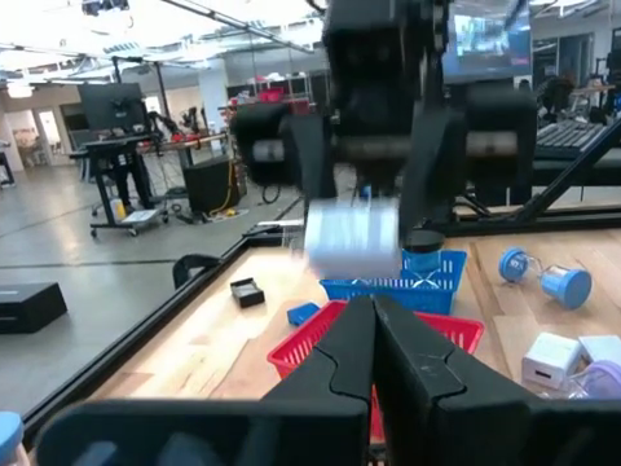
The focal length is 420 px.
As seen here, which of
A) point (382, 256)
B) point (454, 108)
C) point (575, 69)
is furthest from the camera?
point (575, 69)

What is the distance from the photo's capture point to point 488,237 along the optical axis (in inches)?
27.23

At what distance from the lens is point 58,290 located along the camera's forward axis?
8.962ft

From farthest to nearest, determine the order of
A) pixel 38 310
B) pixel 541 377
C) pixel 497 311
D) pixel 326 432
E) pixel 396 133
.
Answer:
pixel 38 310
pixel 497 311
pixel 541 377
pixel 396 133
pixel 326 432

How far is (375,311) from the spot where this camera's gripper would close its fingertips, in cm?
1.8

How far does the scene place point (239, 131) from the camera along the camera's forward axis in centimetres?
27.7

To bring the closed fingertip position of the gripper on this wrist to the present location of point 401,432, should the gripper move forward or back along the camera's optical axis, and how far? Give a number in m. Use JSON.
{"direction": "back", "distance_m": 0.034}

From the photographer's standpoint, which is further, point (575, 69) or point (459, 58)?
point (575, 69)

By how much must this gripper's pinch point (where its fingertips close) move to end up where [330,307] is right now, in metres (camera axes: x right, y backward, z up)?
(0.004, -0.298, -0.052)

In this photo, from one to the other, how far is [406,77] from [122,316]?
2.65 meters

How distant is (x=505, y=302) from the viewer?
0.48 metres

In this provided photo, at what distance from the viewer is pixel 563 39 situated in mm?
3999

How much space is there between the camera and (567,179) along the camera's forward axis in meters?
0.66

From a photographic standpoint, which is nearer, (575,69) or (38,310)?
(38,310)

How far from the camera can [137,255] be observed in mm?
3639

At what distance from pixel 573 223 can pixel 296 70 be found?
186.13 inches

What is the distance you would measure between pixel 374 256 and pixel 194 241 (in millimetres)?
3758

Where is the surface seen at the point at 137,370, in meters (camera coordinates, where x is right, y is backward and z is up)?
(-0.185, -0.457, -0.148)

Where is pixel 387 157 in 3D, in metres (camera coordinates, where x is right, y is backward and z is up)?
(0.049, -0.264, 0.048)

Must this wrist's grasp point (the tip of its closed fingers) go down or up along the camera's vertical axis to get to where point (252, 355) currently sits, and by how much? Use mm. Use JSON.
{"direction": "down", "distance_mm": 112}

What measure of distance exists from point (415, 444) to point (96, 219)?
5380 millimetres

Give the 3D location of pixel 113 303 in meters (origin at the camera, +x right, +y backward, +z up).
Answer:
(-1.268, -2.758, -0.456)

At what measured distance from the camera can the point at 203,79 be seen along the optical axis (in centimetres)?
509.1

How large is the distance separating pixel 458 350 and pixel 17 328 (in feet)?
10.03

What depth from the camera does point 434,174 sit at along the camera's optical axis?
229mm

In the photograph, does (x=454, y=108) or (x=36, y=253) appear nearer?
(x=454, y=108)

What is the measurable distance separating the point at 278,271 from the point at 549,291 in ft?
1.28
